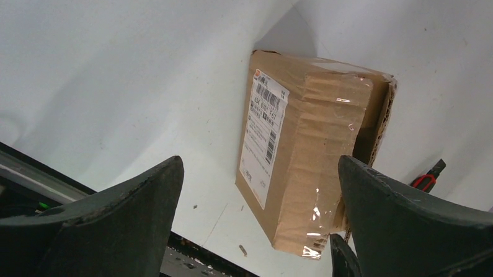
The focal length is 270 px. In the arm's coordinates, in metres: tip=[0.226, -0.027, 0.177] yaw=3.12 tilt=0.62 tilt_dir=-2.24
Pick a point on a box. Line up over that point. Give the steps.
Box: pixel (318, 103)
Spot straight below the gripper: (200, 89)
Gap right in the image ≈ 0.067 m
Gap up in the image ≈ 0.012 m (measured parallel to the ground, though from here the point appears below the landing spot)
Image right, in the arm's axes = (cos(yaw), sin(yaw)) = (cos(3.12), sin(3.12)) = (-1.000, 0.022)
Image up, in the arm's axes = (-sin(yaw), cos(yaw)) = (-0.022, -1.000)
Move = gap right × image right + gap up × image up = 0.067 × (-1.000, 0.022) + 0.012 × (-0.022, -1.000) = (-0.067, -0.011) m
Target = tip + move = (0.226, -0.027) + (-0.067, -0.011) = (0.159, -0.038) m
Distance to move = √((-0.067)² + (-0.011)²) = 0.068 m
Lined up to begin with (within 0.02 m)? 0.068 ≥ 0.02, so no
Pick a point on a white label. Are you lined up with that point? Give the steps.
White label: pixel (269, 95)
Spot straight below the gripper: (200, 89)
Gap right in the image ≈ 0.052 m
Gap up in the image ≈ 0.005 m (measured parallel to the ground, though from here the point appears below the landing spot)
Image right, in the arm's axes = (cos(yaw), sin(yaw)) = (cos(3.12), sin(3.12)) = (-1.000, 0.022)
Image up, in the arm's axes = (-sin(yaw), cos(yaw)) = (-0.022, -1.000)
Move = gap right × image right + gap up × image up = 0.052 × (-1.000, 0.022) + 0.005 × (-0.022, -1.000) = (-0.052, -0.004) m
Target = tip + move = (0.226, -0.027) + (-0.052, -0.004) = (0.174, -0.031) m
Distance to move = √((-0.052)² + (-0.004)²) = 0.052 m
Lined up (within 0.02 m)? 0.052 ≥ 0.02, so no
